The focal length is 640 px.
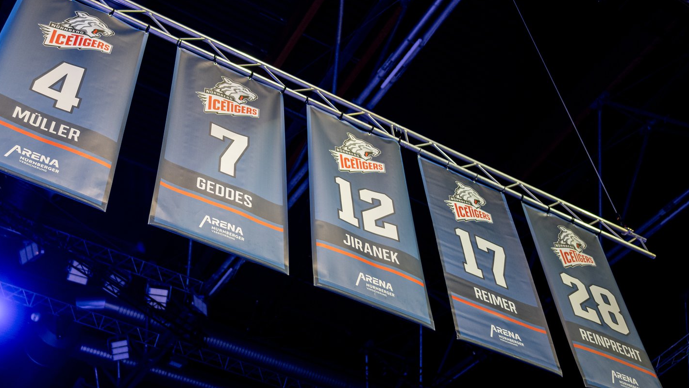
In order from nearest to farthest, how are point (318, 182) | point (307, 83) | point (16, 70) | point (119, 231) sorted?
point (16, 70) → point (318, 182) → point (307, 83) → point (119, 231)

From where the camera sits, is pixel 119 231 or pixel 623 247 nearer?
pixel 623 247

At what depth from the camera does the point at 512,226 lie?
22.8 ft

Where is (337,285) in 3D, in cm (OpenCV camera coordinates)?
(-5, 67, 478)

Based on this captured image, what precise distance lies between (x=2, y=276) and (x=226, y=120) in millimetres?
8440

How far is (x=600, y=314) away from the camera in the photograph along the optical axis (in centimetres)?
662

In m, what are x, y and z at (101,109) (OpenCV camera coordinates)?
(-1.83, -0.63, 4.78)

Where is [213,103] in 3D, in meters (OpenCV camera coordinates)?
(-1.16, -0.80, 5.66)

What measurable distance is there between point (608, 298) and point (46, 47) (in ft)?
19.4

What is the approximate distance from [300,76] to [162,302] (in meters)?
5.25

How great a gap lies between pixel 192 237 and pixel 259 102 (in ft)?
7.00

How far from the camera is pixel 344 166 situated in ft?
19.8

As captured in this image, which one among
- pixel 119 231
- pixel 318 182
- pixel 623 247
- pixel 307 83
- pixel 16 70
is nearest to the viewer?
pixel 16 70

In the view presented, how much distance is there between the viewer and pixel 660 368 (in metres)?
12.5

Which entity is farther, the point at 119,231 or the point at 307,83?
the point at 119,231

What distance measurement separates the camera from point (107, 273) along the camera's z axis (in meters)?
11.8

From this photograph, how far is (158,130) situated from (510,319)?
7359mm

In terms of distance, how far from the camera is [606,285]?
710cm

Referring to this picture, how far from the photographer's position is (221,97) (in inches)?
228

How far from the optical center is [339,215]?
5364 mm

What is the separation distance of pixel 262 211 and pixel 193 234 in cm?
73

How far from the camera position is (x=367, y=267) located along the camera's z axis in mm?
5096

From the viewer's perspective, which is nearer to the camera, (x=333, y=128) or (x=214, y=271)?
(x=333, y=128)
